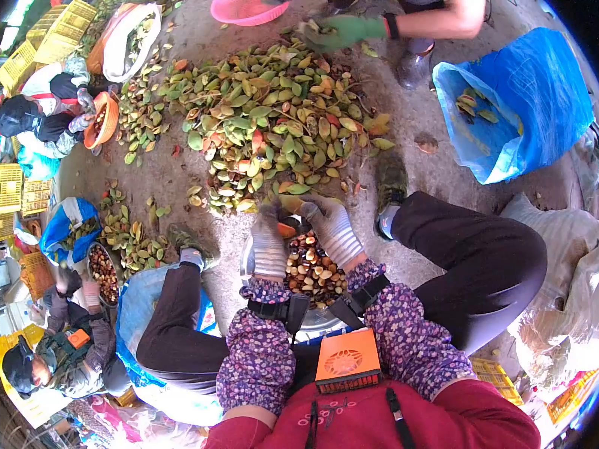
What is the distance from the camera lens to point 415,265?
635mm

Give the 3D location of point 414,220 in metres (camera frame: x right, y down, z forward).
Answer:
(0.239, -0.011, 0.437)

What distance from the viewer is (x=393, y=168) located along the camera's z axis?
1.882ft

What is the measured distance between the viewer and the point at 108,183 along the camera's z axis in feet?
2.84

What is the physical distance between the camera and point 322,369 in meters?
0.27

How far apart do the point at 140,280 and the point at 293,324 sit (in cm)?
63.2

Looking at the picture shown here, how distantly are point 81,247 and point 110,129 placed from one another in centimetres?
66.2

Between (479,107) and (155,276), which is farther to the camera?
(155,276)

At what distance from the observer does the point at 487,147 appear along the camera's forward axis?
501 mm

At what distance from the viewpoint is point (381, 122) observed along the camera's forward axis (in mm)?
595

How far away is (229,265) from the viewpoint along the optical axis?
75.6cm

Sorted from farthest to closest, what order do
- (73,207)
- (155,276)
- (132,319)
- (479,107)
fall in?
(73,207) > (155,276) > (132,319) > (479,107)

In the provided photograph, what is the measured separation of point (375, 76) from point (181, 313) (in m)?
0.86

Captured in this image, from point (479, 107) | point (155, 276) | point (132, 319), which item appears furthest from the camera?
point (155, 276)

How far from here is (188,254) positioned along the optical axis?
69.0cm

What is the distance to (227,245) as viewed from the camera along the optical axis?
75.1 cm

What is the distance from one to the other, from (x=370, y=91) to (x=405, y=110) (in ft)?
0.40

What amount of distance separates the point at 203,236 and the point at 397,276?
2.179ft

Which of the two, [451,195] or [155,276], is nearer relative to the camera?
[451,195]

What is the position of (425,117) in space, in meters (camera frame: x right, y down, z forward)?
(0.388, -0.328, 0.574)

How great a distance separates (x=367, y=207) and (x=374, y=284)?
0.33 meters

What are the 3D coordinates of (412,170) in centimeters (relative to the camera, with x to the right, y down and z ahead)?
(33.1, -15.9, 60.5)

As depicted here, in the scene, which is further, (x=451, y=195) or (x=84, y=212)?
(x=84, y=212)
